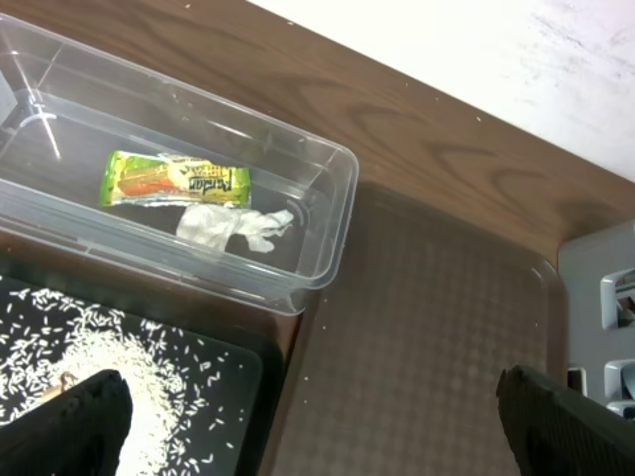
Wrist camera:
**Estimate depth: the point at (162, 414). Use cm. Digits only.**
34.8

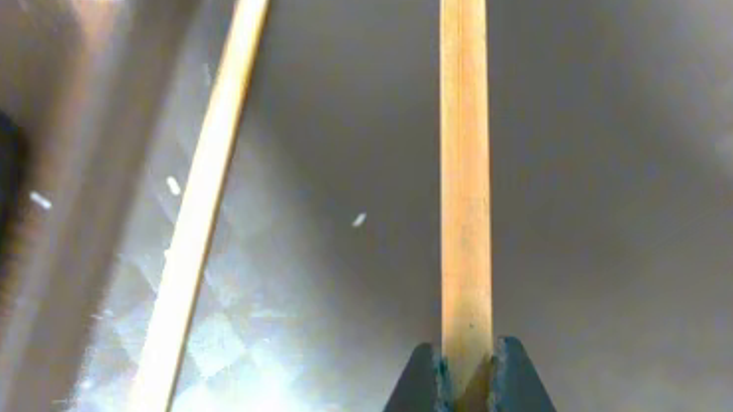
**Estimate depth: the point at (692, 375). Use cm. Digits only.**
16.8

